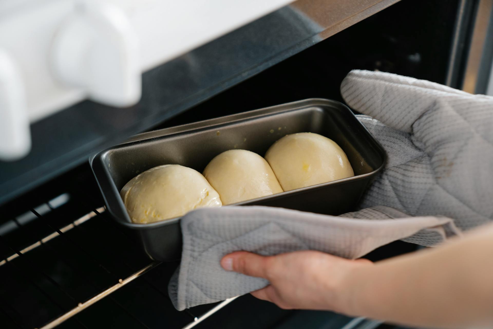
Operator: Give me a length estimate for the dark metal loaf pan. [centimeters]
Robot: 25.9
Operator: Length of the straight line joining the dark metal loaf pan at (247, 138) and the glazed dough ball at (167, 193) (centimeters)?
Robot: 11.5
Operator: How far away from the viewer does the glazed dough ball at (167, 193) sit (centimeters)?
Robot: 58.4
